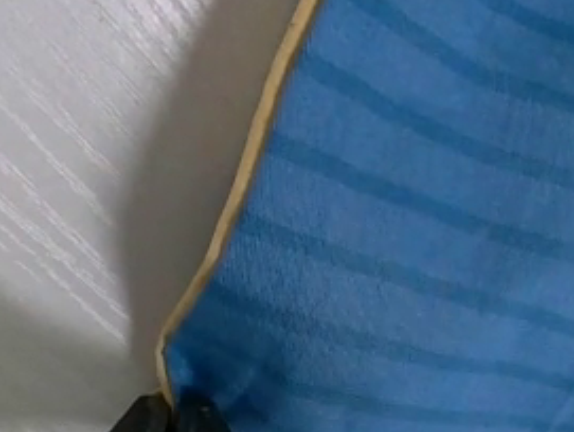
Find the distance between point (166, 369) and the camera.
14.0 cm
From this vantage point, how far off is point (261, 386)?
14.5 cm
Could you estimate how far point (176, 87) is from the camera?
12.9 cm
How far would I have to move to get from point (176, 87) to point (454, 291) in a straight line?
6.2 cm
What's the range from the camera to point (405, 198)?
14.4 cm
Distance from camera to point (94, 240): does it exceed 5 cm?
Yes
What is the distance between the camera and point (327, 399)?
14.9 cm
